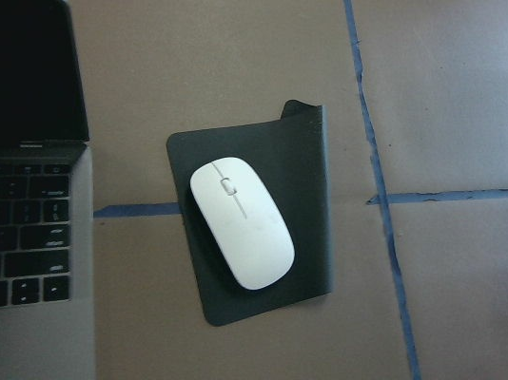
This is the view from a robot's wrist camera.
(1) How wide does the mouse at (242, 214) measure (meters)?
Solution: 0.057
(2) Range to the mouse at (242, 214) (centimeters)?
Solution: 35.4
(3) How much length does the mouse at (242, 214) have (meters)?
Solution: 0.111
